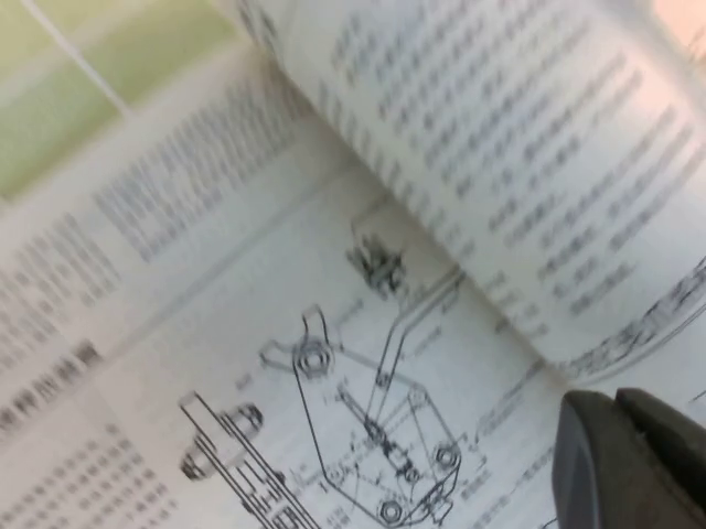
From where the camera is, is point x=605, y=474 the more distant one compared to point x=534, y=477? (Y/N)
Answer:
N
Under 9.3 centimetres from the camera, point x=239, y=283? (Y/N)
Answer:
N
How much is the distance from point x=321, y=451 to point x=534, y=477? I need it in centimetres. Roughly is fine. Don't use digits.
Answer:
seven centimetres
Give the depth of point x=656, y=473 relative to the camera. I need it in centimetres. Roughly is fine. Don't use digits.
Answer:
eight centimetres
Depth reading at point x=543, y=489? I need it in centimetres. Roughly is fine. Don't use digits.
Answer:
twenty-one centimetres
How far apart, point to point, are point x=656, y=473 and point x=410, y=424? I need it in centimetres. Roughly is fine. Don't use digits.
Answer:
twelve centimetres
